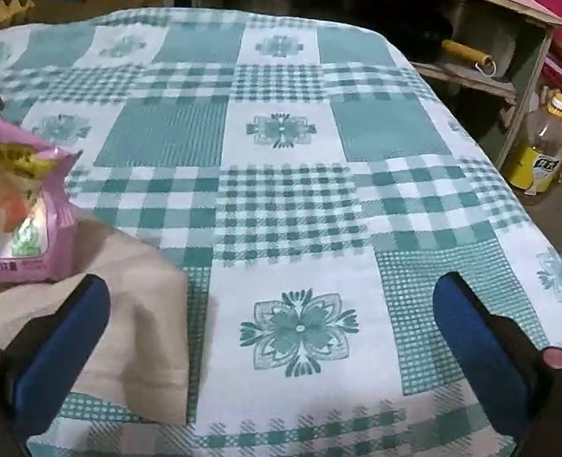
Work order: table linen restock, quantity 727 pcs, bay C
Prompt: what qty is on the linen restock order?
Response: 727 pcs

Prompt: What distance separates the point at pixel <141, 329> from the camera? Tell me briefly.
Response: Depth: 13 centimetres.

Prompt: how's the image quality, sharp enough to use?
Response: It's a bit soft, but the main patterns and objects are still clear.

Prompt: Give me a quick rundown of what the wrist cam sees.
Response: A table or similar surface is covered with a green and white checked, floral-patterned cloth, with a folded beige fabric-like item and a shiny pink package on the left. Dark gripper fingers with blue inner faces come in from both lower sides. Behind on the right there's a wooden shelf and a bottle with a yellow label.

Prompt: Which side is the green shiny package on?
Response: The shiny package is on the left, but it's pink, not green.

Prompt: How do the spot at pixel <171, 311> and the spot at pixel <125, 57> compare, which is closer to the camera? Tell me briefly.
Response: The spot at pixel <171, 311>, by the look of it.

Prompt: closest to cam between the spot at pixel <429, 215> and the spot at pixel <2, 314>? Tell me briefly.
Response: That would be the spot at pixel <2, 314>.

